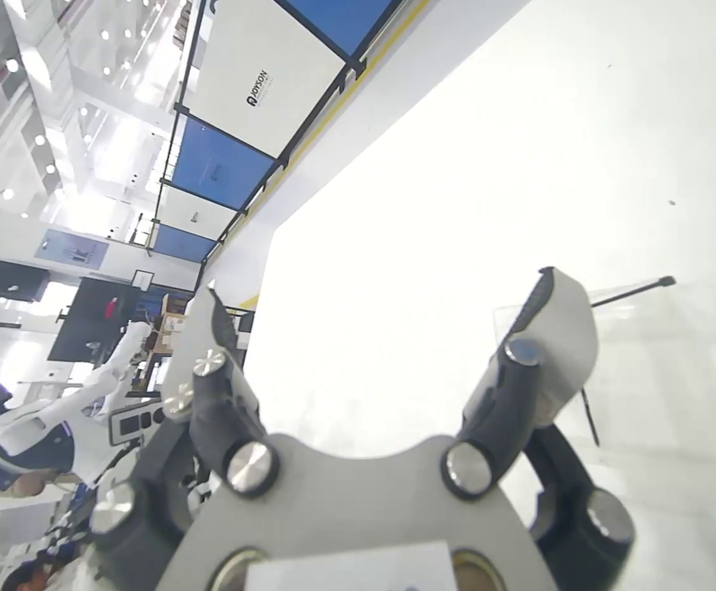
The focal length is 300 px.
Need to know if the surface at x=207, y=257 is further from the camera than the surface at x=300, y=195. yes
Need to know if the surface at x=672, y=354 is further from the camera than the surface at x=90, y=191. no
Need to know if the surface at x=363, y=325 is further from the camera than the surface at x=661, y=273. yes
